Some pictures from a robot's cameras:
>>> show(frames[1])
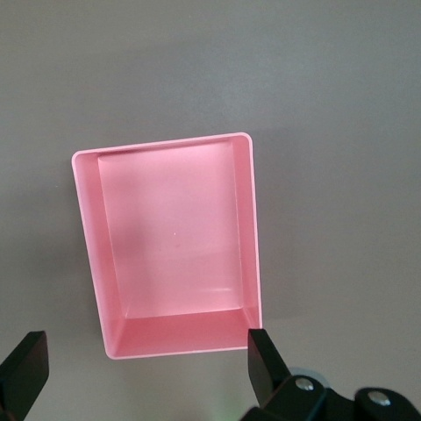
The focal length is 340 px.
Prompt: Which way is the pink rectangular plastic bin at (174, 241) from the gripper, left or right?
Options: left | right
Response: right

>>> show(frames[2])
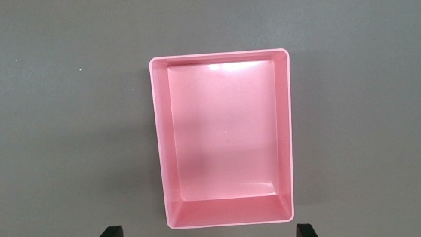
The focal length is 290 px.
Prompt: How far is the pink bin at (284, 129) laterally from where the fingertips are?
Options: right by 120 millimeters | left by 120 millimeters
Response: right by 120 millimeters

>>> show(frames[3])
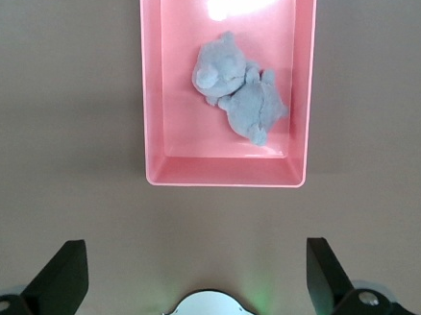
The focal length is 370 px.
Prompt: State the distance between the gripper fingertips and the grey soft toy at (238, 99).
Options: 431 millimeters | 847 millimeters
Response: 431 millimeters

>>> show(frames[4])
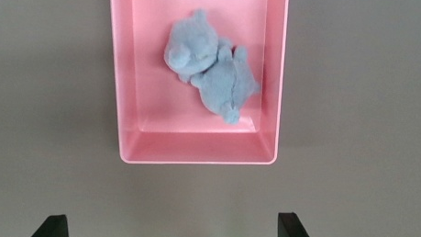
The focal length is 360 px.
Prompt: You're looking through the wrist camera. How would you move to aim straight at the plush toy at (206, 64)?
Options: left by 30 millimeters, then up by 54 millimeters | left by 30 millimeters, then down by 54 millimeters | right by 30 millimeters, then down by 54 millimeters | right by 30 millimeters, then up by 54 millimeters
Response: right by 30 millimeters, then up by 54 millimeters

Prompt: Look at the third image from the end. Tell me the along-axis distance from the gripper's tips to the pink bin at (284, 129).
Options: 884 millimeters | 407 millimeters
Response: 407 millimeters

